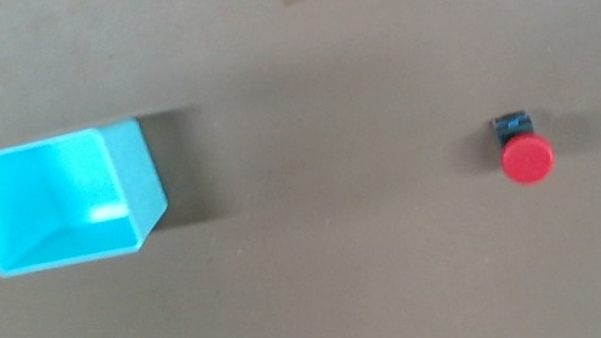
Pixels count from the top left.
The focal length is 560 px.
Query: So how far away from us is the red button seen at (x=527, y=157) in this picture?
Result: Maybe 41.1 centimeters.
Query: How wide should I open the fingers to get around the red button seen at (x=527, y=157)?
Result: I'd say 3.8 centimeters.
